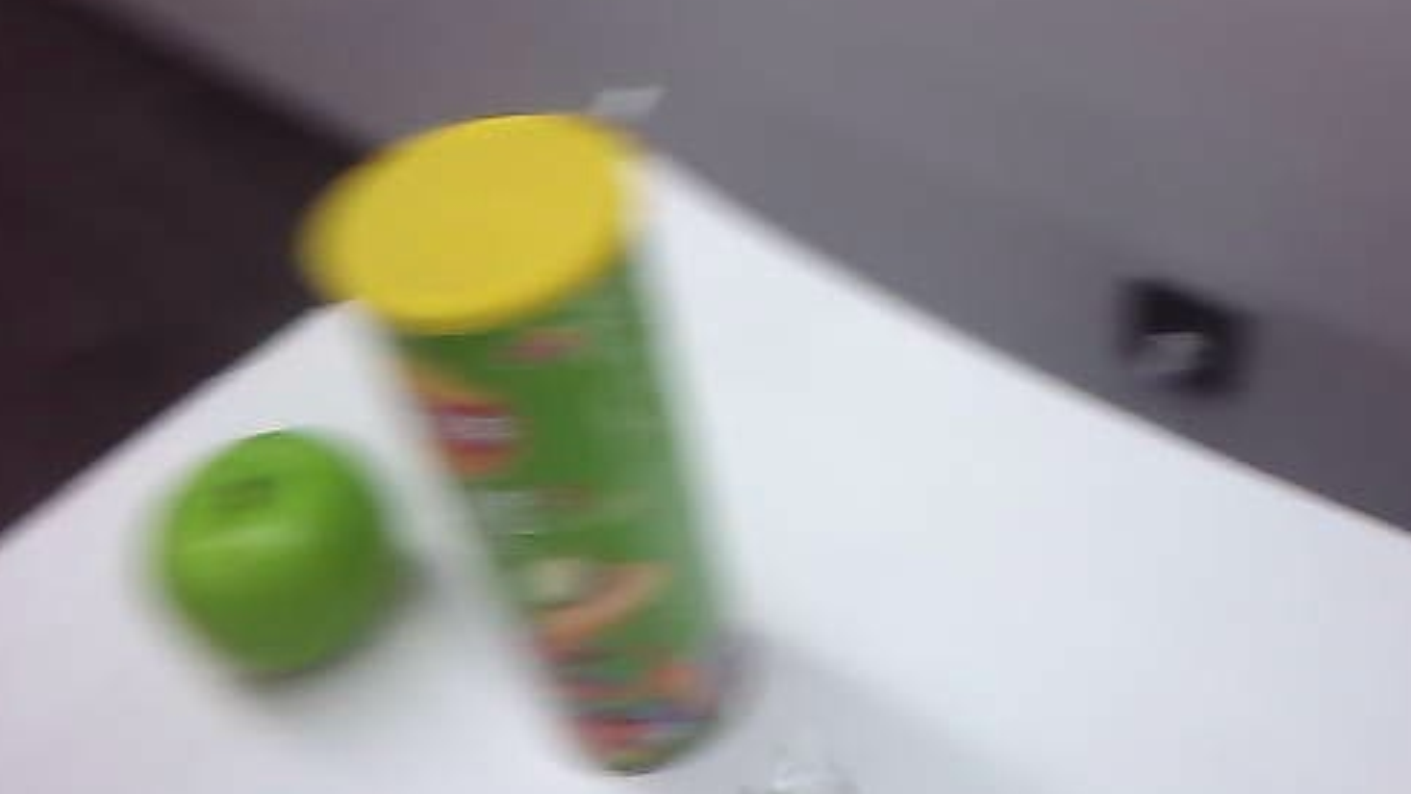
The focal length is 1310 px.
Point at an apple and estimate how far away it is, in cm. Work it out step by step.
Location: (275, 561)
Opposite edges: (198, 468), (361, 631)
Apparent size = √((361 - 198)² + (631 - 468)²) = 231 px
Actual size ≈ 7.7 cm
Distance = focal length × actual size / apparent size = 1310 × 7.7 / 231 = 43.7 cm
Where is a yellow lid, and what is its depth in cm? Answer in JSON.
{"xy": [468, 223], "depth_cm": 30.3}
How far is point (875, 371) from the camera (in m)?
0.55
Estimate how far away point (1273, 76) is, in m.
0.79
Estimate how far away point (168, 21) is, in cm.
215.4
